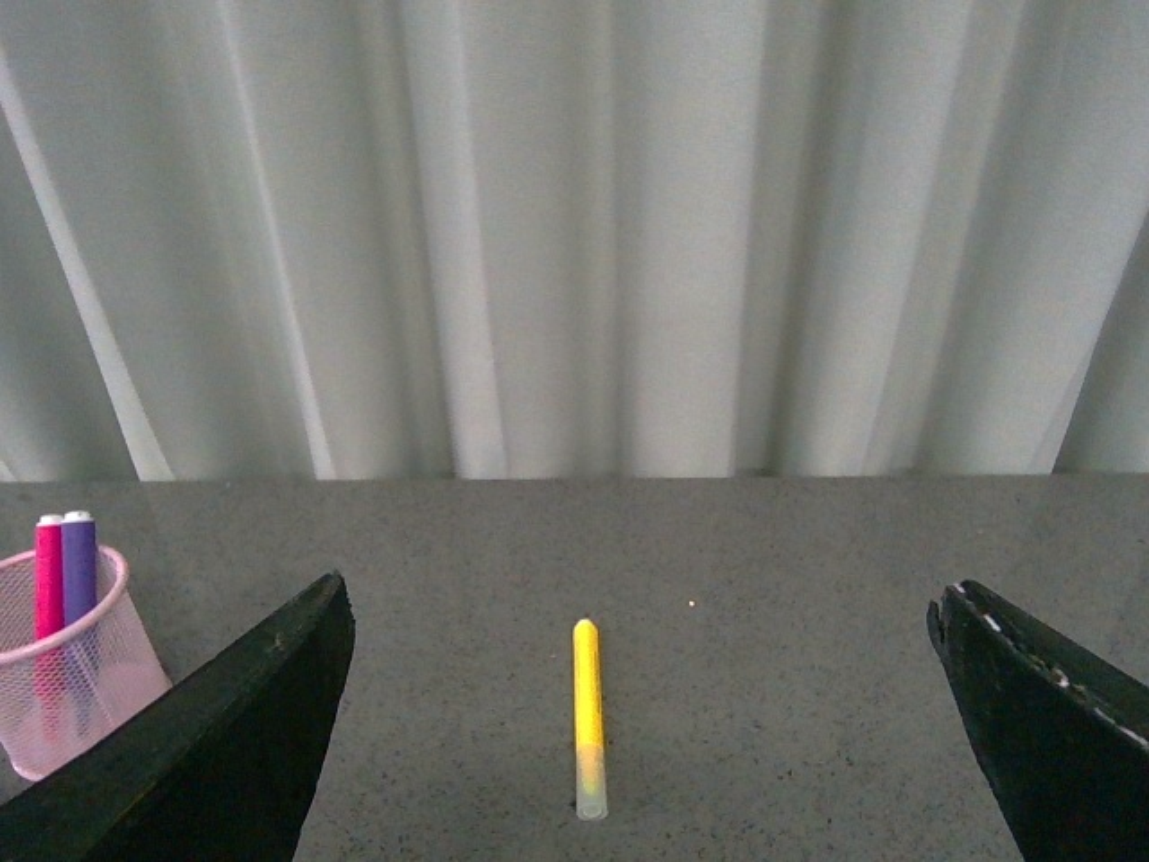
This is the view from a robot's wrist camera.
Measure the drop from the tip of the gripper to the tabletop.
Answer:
To bring its tips level with the tabletop, the hand must descend 27.4cm.
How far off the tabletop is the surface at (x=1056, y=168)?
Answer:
The surface at (x=1056, y=168) is 25.7cm above the tabletop.
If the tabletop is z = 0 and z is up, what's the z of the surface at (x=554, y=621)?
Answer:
Measured up from the tabletop, the surface at (x=554, y=621) is at 0.0cm.
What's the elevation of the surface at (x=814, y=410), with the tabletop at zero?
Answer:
Measured up from the tabletop, the surface at (x=814, y=410) is at 5.3cm.
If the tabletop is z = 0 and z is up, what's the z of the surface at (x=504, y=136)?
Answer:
The surface at (x=504, y=136) is 28.6cm above the tabletop.
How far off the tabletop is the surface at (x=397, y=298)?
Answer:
Relative to the tabletop, the height of the surface at (x=397, y=298) is 15.5cm.
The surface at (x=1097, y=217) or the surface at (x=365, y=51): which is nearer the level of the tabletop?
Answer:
The one that's lower is the surface at (x=1097, y=217).
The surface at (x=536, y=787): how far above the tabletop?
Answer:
Measured up from the tabletop, the surface at (x=536, y=787) is at 0.0cm.
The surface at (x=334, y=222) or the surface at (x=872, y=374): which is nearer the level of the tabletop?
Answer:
Of the surface at (x=334, y=222) and the surface at (x=872, y=374), the surface at (x=872, y=374) is lower.
